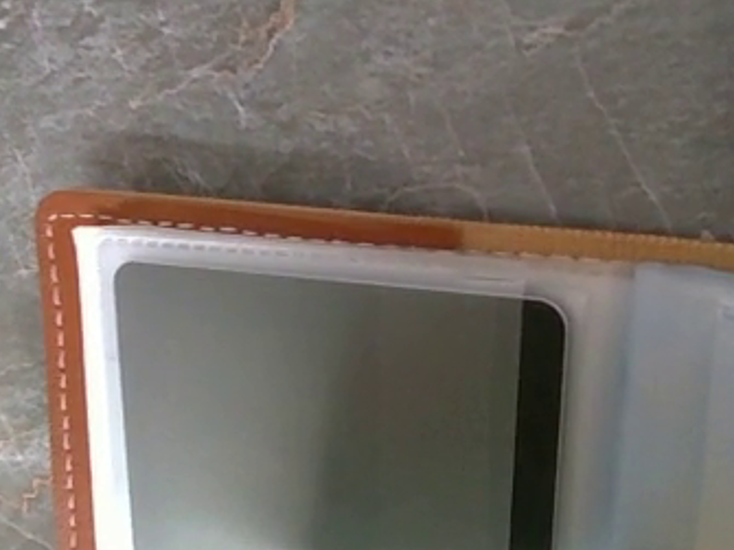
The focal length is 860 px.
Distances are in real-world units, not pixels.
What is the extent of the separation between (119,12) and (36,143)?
0.082 ft

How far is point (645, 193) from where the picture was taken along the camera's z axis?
0.086m

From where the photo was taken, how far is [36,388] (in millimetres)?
137

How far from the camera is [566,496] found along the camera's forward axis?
8.8 cm

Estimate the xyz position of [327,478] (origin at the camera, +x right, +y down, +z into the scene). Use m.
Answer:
(-0.004, 0.024, 0.099)

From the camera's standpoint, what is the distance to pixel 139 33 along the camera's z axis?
4.41 inches

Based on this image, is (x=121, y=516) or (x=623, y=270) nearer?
(x=623, y=270)

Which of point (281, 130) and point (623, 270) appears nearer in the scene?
point (623, 270)

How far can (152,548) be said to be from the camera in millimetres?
113

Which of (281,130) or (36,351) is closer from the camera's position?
(281,130)

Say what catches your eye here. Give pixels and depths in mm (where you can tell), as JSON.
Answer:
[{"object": "clear sleeve", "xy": [351, 264]}, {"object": "grey card", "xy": [307, 428], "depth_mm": 99}]

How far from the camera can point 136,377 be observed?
0.108 meters

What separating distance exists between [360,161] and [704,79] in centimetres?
3.9

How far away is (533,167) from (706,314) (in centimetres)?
2.4

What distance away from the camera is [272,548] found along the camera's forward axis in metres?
0.105

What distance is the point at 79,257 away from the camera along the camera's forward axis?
10.8 centimetres

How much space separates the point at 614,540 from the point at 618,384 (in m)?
0.017

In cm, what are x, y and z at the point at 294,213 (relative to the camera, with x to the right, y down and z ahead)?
(-0.9, -0.7, 10.3)
